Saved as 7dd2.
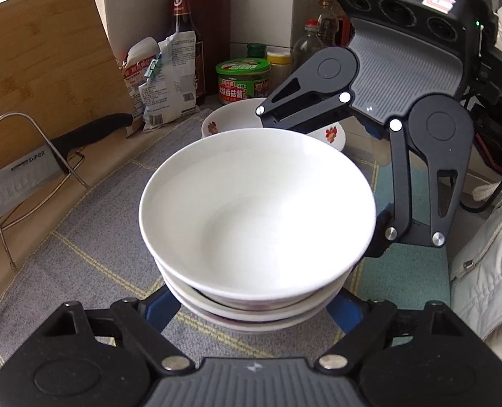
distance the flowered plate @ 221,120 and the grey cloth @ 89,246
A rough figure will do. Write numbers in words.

twenty-four centimetres

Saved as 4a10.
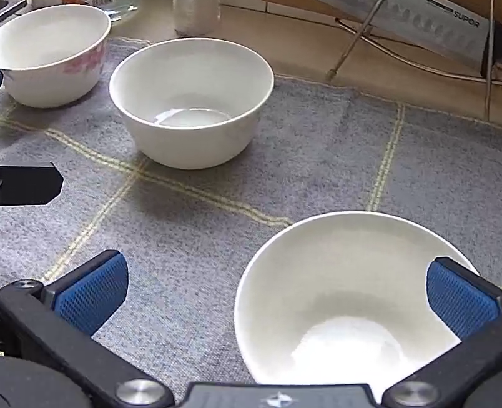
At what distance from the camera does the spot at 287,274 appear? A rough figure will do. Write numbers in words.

twenty-two centimetres

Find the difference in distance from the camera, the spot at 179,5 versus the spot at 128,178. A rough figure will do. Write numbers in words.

twelve centimetres

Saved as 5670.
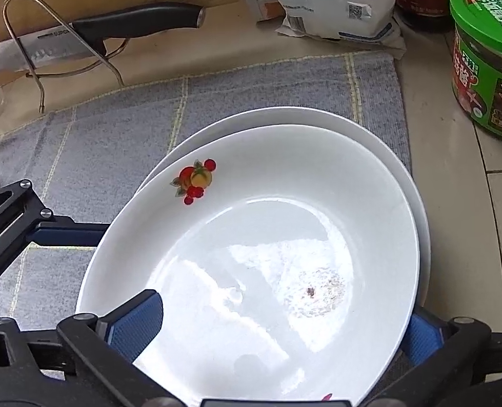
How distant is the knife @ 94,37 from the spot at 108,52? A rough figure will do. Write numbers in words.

three centimetres

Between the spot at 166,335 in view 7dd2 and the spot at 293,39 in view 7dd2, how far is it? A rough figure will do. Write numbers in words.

fifty-eight centimetres

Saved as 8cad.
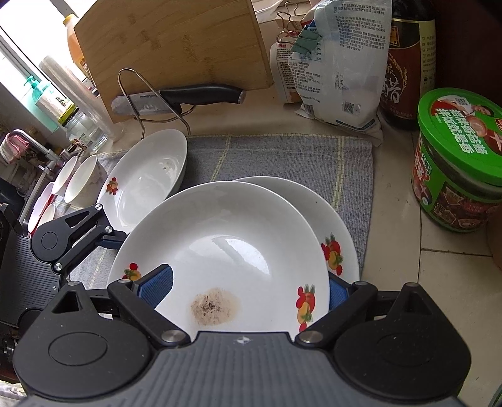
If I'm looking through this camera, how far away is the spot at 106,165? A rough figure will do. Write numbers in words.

forty-four centimetres

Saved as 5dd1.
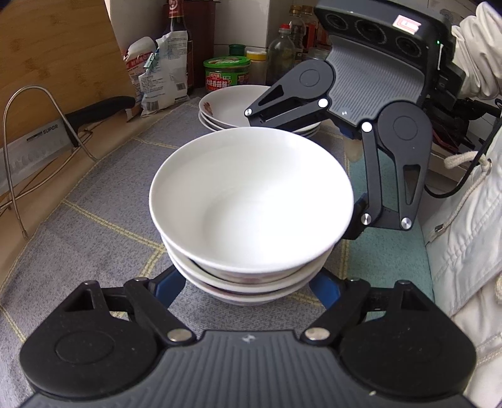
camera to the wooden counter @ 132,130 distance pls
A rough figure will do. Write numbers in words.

thirty-five centimetres

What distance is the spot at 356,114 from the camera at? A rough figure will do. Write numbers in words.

fourteen centimetres

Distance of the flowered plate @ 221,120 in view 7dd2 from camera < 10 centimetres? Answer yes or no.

no

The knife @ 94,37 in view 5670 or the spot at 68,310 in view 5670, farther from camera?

the knife @ 94,37 in view 5670

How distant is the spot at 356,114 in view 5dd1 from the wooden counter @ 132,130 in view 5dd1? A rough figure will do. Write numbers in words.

thirty-five centimetres

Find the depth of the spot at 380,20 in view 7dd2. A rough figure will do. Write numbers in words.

twelve centimetres

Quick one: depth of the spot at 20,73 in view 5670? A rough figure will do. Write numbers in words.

thirty-eight centimetres

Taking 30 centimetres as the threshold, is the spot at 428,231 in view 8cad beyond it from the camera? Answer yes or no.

no

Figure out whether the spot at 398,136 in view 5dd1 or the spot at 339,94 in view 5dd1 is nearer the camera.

the spot at 398,136 in view 5dd1

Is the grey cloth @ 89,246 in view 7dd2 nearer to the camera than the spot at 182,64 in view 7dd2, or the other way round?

the grey cloth @ 89,246 in view 7dd2

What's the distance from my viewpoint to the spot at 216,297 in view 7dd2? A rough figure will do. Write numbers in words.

nine centimetres

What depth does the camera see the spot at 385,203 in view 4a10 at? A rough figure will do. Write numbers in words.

thirty centimetres

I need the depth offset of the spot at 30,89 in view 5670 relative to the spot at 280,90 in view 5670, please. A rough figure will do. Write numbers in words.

eighteen centimetres

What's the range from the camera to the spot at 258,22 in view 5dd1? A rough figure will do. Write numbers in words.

forty-four centimetres

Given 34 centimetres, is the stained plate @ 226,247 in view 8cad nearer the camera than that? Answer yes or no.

yes

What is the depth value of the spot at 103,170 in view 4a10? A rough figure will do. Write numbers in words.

thirty-one centimetres

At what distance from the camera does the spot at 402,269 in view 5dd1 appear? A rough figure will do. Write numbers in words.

nineteen centimetres

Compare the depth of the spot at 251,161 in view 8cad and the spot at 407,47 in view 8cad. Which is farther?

the spot at 251,161 in view 8cad

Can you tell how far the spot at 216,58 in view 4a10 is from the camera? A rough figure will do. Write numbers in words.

thirty-three centimetres

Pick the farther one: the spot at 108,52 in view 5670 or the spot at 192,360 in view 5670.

the spot at 108,52 in view 5670

